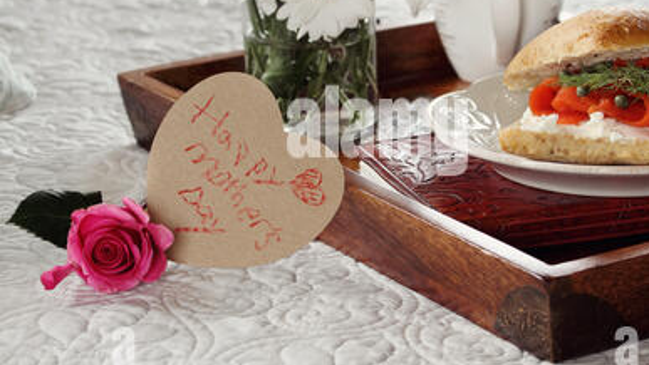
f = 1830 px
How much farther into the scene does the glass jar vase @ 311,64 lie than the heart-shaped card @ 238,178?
approx. 14.2 cm
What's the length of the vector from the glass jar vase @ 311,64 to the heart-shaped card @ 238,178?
approx. 16.0 cm
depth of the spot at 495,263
approx. 86.9 cm
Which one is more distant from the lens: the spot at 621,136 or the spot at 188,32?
the spot at 188,32
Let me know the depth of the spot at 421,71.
approx. 123.9 cm
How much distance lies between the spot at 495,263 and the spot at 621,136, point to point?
approx. 13.1 cm
